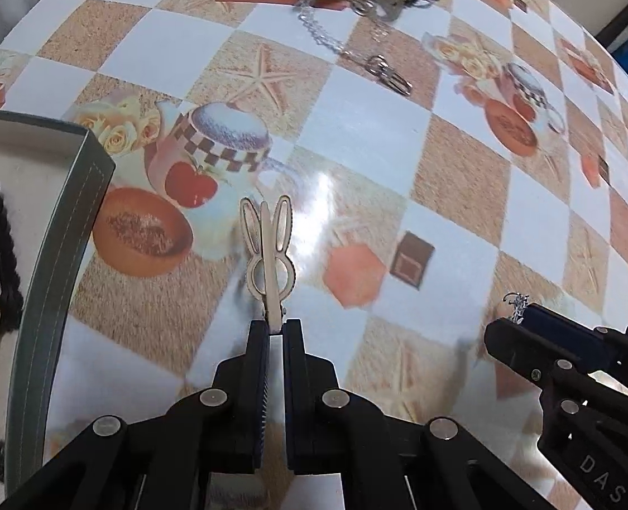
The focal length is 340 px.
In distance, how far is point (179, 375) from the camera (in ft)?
0.461

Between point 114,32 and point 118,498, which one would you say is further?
point 114,32

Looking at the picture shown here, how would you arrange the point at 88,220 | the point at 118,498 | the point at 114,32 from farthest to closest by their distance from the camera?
1. the point at 114,32
2. the point at 88,220
3. the point at 118,498

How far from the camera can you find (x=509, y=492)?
0.048 metres

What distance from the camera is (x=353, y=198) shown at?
0.566 feet

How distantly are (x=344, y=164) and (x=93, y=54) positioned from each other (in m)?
0.175

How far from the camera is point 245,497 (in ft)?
0.441

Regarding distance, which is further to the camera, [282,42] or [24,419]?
[282,42]

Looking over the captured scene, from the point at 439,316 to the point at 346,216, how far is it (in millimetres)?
71

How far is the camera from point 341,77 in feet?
0.610

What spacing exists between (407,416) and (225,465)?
0.392ft

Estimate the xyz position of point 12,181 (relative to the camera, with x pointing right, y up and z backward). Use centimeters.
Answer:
(-16.5, 4.0, -13.3)

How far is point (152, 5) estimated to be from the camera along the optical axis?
0.173m

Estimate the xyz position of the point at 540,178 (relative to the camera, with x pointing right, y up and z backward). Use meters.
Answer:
(0.165, 0.053, -0.207)

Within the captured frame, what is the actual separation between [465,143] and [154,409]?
228 mm

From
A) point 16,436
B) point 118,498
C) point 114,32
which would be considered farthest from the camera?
point 114,32

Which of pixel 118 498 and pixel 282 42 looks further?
pixel 282 42

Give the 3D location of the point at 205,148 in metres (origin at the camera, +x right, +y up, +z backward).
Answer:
(-0.054, 0.054, -0.162)

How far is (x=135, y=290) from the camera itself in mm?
143

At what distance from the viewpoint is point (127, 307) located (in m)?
0.141

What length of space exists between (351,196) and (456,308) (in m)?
0.082

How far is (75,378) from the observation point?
12.8 centimetres
